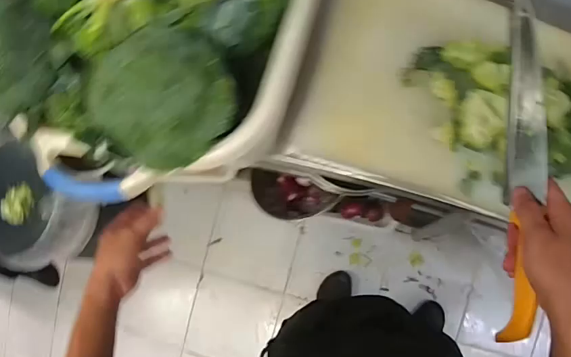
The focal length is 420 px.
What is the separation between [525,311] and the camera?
13.51 inches

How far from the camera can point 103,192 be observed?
1.198ft

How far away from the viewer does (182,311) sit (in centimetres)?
136.4

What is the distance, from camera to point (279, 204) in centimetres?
103.5

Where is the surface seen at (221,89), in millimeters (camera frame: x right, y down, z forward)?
(-50, -73, 327)

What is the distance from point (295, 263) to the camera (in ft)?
4.41

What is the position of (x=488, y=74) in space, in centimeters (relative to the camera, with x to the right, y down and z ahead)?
(23.9, -13.5, 44.5)

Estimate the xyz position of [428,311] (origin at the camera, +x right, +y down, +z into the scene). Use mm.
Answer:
(450, 397, 1186)

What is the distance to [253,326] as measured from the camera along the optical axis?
1321mm

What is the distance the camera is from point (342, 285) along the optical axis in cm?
130.1

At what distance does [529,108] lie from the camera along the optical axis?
1.135 feet

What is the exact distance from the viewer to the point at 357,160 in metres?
0.51
